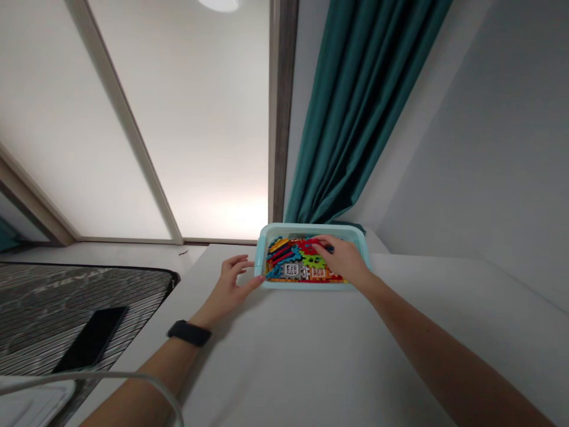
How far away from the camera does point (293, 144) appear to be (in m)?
0.933

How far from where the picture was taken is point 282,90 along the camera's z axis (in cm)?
77.1

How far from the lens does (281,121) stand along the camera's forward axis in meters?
0.862

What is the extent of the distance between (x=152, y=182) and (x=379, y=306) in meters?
1.427

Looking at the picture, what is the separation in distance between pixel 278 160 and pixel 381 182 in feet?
2.096

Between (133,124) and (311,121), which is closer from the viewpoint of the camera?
(311,121)

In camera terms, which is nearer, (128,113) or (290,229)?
(290,229)

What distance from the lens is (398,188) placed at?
1.044 meters

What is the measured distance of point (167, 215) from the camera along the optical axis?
1436mm

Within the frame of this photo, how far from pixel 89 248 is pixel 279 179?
1.840 metres

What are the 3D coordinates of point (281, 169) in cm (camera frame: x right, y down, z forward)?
(-1.8, -32.2, 102.0)

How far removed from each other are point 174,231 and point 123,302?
3.436 ft

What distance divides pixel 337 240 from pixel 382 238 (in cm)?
105.6

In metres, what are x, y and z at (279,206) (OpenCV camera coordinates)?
(-0.033, -0.063, 1.190)

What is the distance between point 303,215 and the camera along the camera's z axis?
1.065 m

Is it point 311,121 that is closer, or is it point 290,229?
point 290,229

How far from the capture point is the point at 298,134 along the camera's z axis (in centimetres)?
89.3

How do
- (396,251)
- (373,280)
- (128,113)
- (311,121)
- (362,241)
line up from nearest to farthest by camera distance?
1. (373,280)
2. (362,241)
3. (311,121)
4. (128,113)
5. (396,251)

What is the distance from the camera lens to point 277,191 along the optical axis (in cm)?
111.3

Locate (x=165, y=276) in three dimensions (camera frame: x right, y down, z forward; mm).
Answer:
(-431, 304, 694)

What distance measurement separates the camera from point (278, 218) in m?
1.262

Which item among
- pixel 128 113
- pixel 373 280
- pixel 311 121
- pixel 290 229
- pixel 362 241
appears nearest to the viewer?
pixel 373 280

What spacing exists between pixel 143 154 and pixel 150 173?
0.152 meters
